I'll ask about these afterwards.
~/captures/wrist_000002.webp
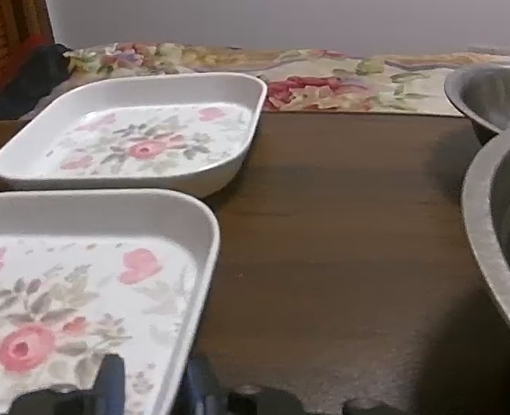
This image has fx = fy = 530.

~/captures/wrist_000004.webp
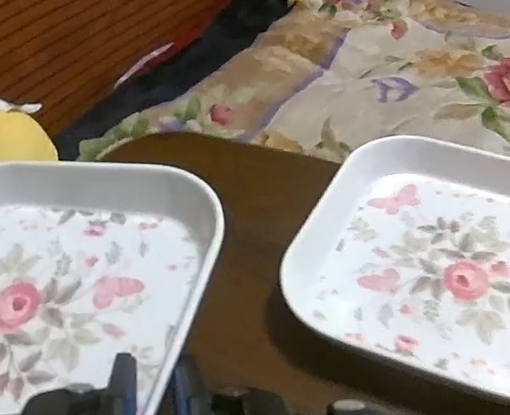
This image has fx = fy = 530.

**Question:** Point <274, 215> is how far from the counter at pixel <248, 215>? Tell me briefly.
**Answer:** Roughly 0.015 metres.

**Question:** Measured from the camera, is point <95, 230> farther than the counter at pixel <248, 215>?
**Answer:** No.

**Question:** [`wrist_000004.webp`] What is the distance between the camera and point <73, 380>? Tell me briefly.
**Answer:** Somewhere near 0.148 metres.

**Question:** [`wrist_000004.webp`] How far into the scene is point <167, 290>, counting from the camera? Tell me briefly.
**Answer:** Somewhere near 0.170 metres.

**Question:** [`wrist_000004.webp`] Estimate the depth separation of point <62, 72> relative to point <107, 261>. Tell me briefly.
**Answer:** Estimated 0.649 metres.

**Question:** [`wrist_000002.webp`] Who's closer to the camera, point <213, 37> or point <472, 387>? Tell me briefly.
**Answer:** Point <472, 387>, it seems.

